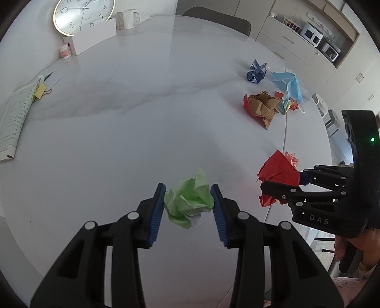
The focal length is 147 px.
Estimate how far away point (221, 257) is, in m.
0.17
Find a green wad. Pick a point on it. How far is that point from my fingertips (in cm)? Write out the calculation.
Where the fingertips would meet: at (187, 192), depth ≈ 13.1 cm
Green wad: at (188, 204), depth ≈ 10.3 cm
Forward = object depth − fingertip depth = 10.3 − 13.1 = -2.8 cm
Right of the fingertips ≈ 0.2 cm
Down from the fingertips ≈ 0.1 cm
Total distance = √(forward² + right² + down²) = √((-2.8)² + 0.2² + 0.1²) = 2.8 cm
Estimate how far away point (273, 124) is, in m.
0.30
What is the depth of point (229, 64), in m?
0.37
